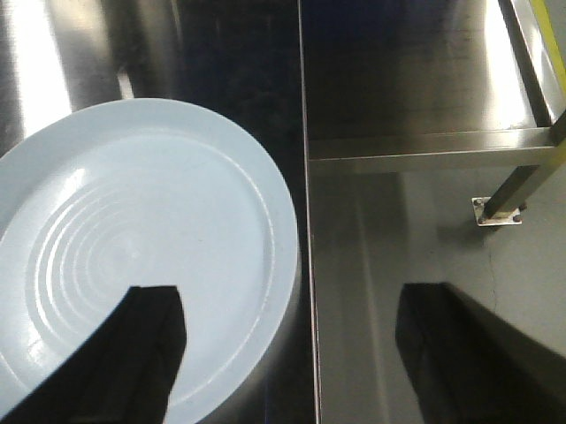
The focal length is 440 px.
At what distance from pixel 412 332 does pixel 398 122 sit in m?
0.687

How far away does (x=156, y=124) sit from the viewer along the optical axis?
10.48 inches

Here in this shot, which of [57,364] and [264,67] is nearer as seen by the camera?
[57,364]

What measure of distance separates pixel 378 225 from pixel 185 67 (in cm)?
83.1

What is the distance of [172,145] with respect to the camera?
0.264 meters

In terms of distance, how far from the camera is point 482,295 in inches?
38.00

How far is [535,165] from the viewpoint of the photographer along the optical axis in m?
0.751

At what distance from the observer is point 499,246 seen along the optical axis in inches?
39.61

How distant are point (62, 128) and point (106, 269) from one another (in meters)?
0.089

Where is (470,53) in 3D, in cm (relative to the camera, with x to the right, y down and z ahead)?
(33.3, -25.8, 80.6)

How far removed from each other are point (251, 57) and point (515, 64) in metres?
0.657

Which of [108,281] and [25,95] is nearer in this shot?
[108,281]

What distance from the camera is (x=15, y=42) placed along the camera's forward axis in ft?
1.073

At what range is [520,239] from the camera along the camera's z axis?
3.309 ft

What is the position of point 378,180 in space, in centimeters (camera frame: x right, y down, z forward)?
(23.5, -4.1, 112.5)

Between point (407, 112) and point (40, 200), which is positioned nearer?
point (40, 200)

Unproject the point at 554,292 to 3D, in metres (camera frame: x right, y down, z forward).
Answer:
(0.567, 0.204, 0.951)

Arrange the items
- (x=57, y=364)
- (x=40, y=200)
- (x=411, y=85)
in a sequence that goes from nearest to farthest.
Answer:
(x=57, y=364), (x=40, y=200), (x=411, y=85)

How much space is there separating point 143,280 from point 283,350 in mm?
81

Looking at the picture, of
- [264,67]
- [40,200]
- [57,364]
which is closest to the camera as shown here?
[57,364]

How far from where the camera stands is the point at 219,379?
0.200 m

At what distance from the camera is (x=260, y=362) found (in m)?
0.216

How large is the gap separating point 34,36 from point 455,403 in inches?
14.33
